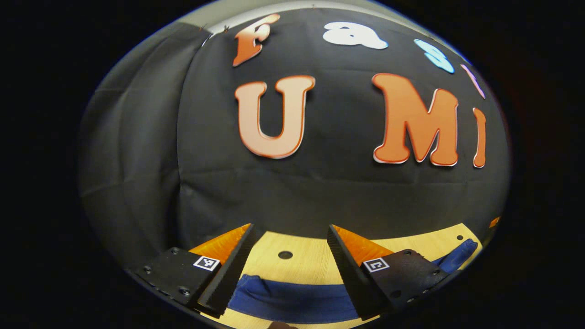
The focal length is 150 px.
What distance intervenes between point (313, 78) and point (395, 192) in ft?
1.61

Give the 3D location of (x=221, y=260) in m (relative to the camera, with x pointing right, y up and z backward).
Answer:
(-0.050, -0.075, -0.074)

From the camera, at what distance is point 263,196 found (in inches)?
22.12

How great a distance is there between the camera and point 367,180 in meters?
0.41

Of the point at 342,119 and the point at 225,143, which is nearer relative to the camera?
the point at 342,119

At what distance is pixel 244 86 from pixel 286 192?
1.551ft

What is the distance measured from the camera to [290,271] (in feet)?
1.25

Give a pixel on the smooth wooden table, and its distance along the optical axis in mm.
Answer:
(306, 256), 477 mm

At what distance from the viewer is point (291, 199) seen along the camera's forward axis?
20.80 inches

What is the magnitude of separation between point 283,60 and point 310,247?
32.77 inches

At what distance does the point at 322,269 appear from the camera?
1.273 feet

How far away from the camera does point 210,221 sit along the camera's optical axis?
611 mm

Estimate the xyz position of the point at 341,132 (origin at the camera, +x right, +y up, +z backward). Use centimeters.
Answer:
(14.1, 11.3, -39.4)

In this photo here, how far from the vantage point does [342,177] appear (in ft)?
1.43

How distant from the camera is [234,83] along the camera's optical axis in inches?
17.75

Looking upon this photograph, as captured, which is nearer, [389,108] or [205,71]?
[389,108]

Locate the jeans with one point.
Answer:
(292, 299)

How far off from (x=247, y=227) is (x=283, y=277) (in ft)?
1.30
